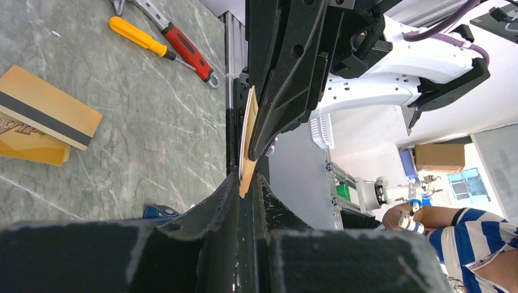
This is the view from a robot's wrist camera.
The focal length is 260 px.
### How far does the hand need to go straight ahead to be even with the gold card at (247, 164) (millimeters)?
29 millimeters more.

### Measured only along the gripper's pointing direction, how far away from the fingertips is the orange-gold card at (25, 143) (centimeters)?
6.6 centimeters ahead.

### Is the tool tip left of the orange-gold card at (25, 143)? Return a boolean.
False

